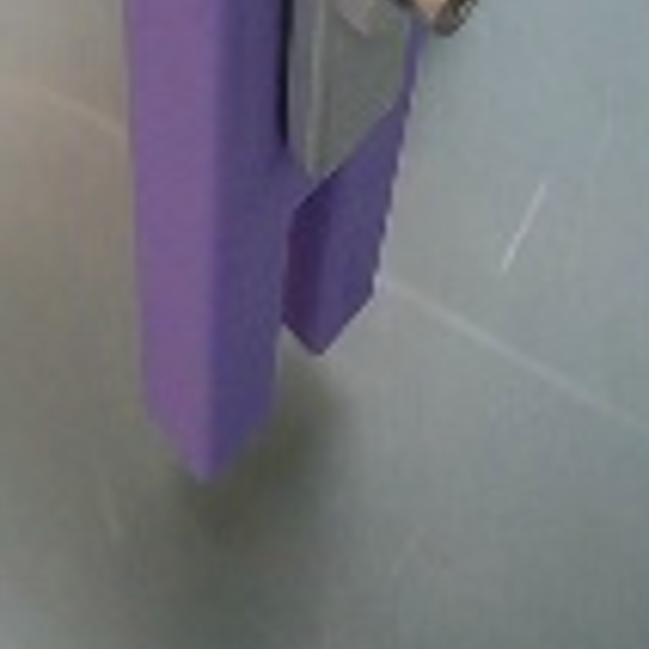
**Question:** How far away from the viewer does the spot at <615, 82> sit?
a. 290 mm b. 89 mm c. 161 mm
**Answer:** a.

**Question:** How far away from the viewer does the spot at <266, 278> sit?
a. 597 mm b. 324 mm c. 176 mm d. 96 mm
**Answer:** c.

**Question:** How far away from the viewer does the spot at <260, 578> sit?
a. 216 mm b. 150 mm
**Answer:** a.

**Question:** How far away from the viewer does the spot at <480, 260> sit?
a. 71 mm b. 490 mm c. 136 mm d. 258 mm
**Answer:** d.

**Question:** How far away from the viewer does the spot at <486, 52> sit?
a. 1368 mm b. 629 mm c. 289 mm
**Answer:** c.

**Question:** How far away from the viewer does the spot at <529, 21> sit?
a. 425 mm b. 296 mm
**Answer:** b.

